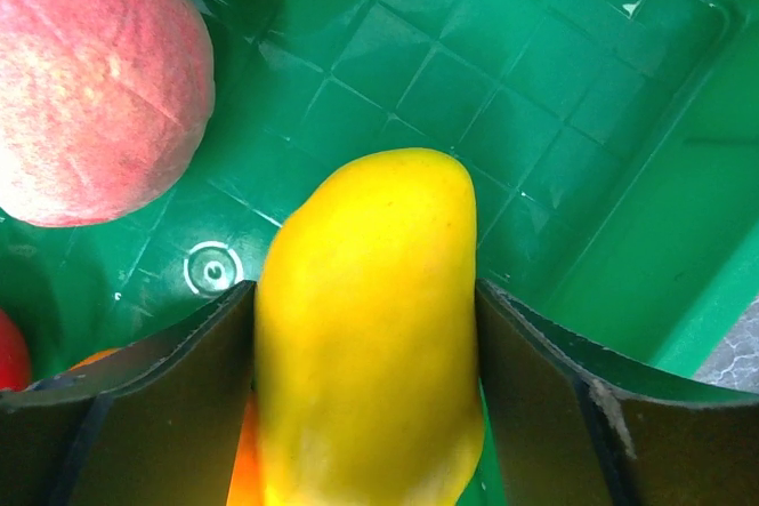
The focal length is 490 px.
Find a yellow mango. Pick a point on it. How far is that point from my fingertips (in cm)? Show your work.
Where the fingertips would meet: at (365, 290), depth ≈ 14.9 cm
Yellow mango: at (368, 336), depth ≈ 11.7 cm
Ahead = object depth - fingertip depth = 11.7 - 14.9 = -3.2 cm
Right of the fingertips ≈ 0.1 cm
Down from the fingertips ≈ 0.7 cm
Total distance = √(ahead² + right² + down²) = √((-3.2)² + 0.1² + 0.7²) = 3.3 cm
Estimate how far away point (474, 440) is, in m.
0.129
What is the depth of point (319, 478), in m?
0.115
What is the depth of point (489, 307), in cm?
12.5
